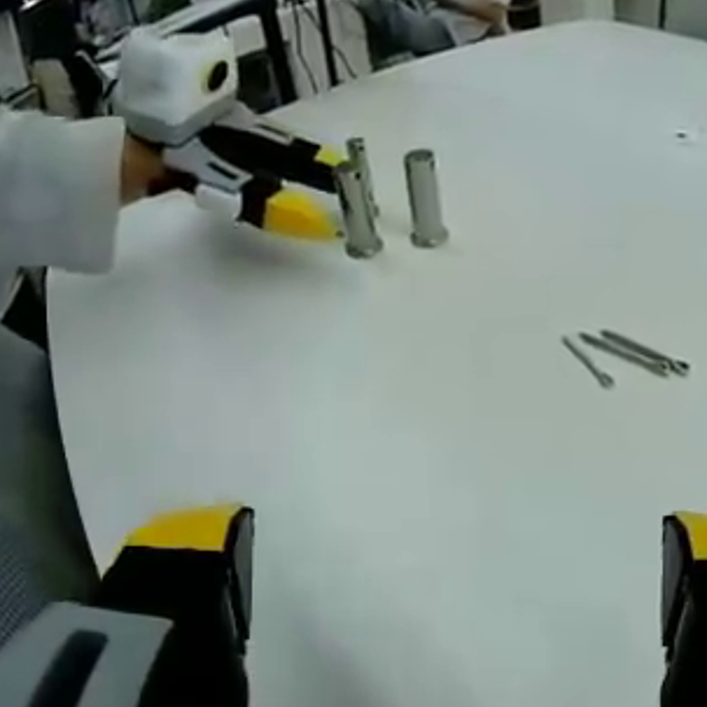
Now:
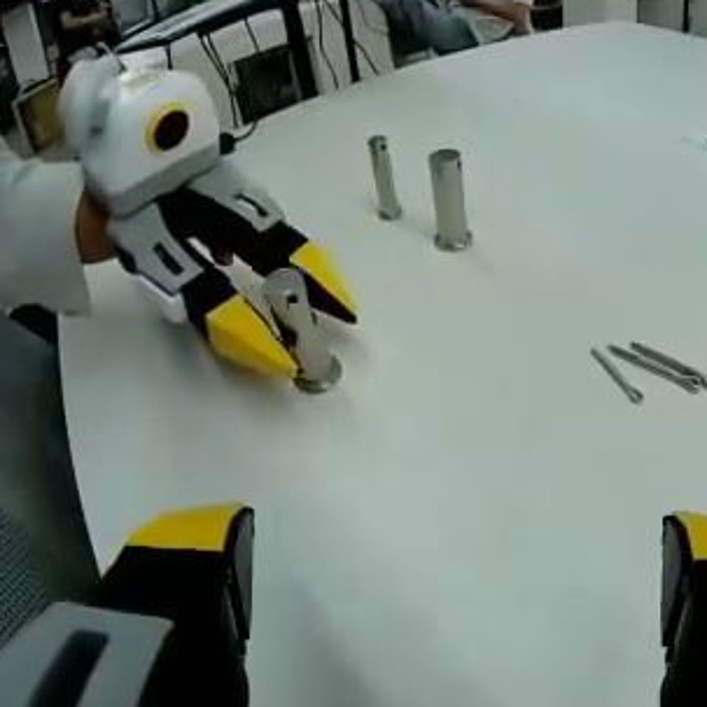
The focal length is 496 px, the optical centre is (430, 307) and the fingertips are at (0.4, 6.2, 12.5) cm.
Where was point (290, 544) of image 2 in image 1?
[286, 543]
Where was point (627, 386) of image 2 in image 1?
[598, 371]
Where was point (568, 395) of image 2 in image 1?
[542, 386]
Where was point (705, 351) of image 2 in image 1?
[674, 336]
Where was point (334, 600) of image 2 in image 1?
[323, 592]
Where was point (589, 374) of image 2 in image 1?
[561, 363]
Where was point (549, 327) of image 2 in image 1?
[524, 319]
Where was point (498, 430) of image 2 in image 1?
[474, 420]
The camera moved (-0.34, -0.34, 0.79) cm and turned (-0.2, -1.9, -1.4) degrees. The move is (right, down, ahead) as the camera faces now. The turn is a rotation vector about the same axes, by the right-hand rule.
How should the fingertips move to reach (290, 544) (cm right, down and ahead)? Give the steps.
In image 1: (286, 543)
Lens distortion: too large to triangulate
Depth by eye ≈ 18.5 cm
Right of the camera ≈ -5.9 cm
Down from the camera ≈ 10.0 cm
From the fingertips = (right, down, depth) - fingertips = (-5.9, 10.0, 18.5) - (0.4, 6.2, 12.5) = (-6.3, 3.8, 6.0) cm
Would closing now pinch that exact spot? no
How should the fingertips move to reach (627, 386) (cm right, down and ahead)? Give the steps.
In image 1: (598, 371)
Lens distortion: too large to triangulate
Depth by eye ≈ 22.6 cm
Right of the camera ≈ 9.6 cm
Down from the camera ≈ 3.8 cm
From the fingertips = (right, down, depth) - fingertips = (9.6, 3.8, 22.6) - (0.4, 6.2, 12.5) = (9.2, -2.4, 10.1) cm
Would closing now pinch that exact spot? no
